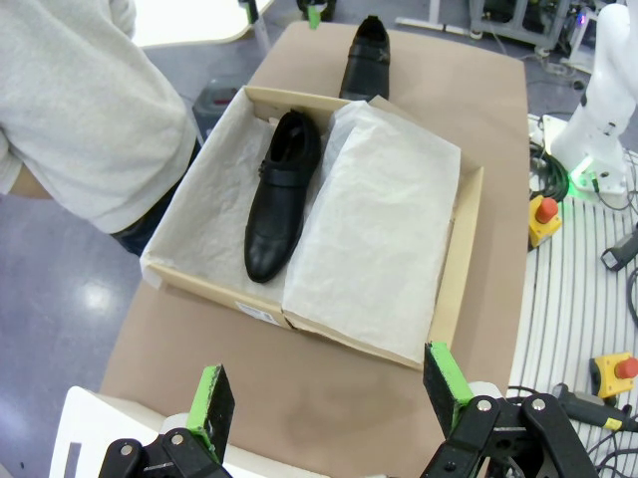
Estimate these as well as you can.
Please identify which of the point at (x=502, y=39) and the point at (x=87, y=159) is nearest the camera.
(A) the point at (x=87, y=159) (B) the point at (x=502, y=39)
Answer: A
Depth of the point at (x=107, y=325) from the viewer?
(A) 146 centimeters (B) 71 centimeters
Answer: A
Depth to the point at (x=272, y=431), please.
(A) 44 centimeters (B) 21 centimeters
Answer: A
